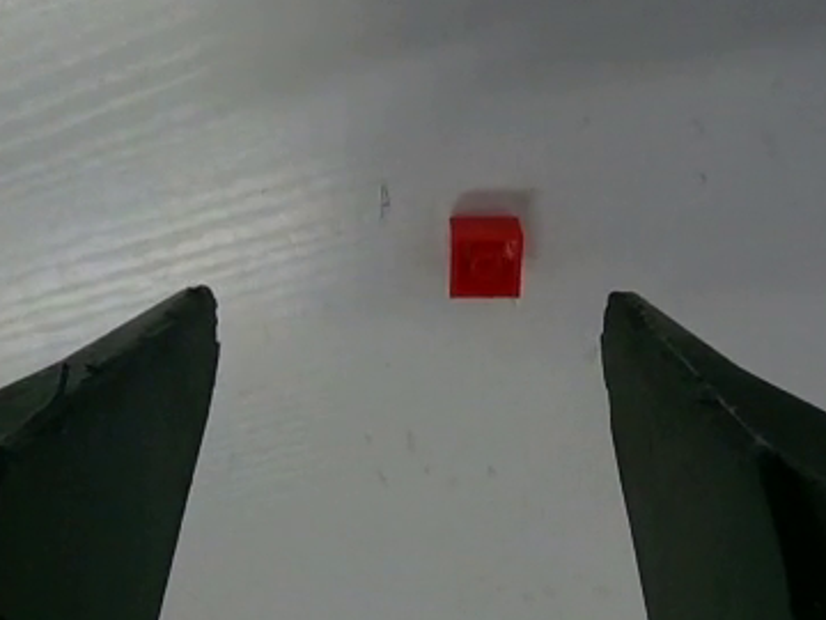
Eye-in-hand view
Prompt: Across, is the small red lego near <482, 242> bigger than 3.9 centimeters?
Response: No.

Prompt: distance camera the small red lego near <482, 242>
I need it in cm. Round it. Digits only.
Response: 20

